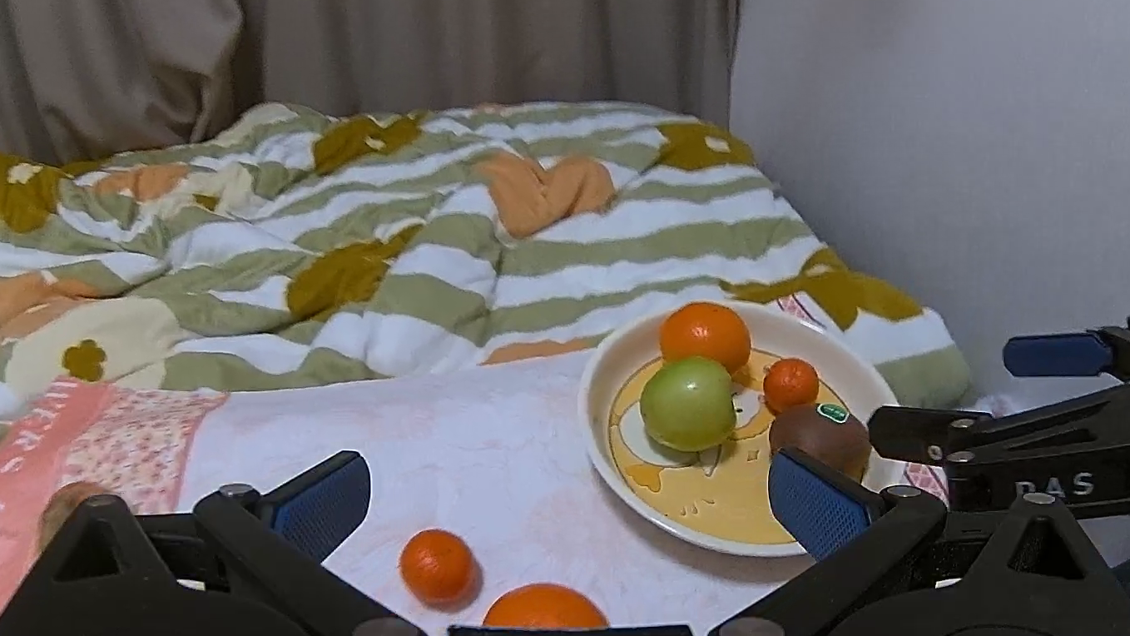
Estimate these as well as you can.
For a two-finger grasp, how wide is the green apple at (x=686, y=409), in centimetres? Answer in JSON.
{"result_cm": 5.1}
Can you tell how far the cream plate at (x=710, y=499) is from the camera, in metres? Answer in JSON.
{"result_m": 0.332}
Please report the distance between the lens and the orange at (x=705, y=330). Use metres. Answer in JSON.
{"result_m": 0.381}
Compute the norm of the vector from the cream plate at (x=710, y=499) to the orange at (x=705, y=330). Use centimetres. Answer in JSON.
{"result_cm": 10.6}
